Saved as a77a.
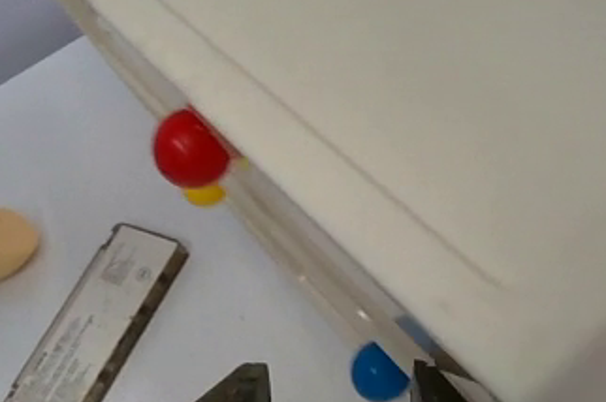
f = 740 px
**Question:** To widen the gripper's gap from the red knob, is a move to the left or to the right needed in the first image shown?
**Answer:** right

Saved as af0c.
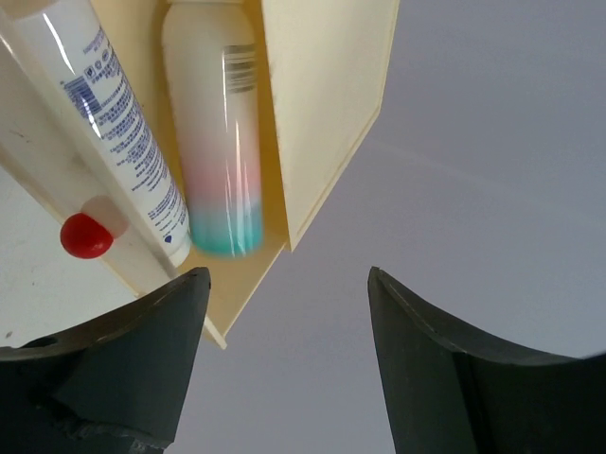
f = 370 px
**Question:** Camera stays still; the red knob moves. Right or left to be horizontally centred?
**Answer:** right

